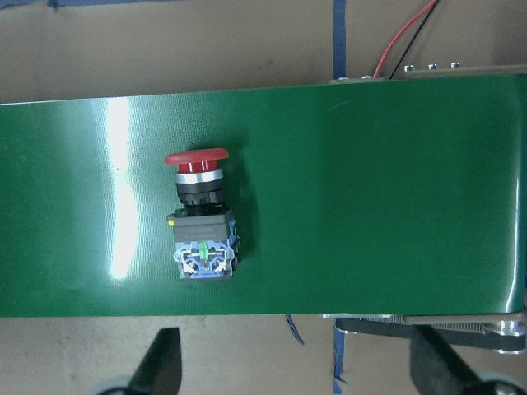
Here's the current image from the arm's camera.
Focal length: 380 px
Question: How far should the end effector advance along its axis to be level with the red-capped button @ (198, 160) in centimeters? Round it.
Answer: 8

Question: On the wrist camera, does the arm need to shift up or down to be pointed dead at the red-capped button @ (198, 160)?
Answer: up

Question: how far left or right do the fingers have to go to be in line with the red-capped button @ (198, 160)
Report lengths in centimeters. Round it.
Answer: left: 5

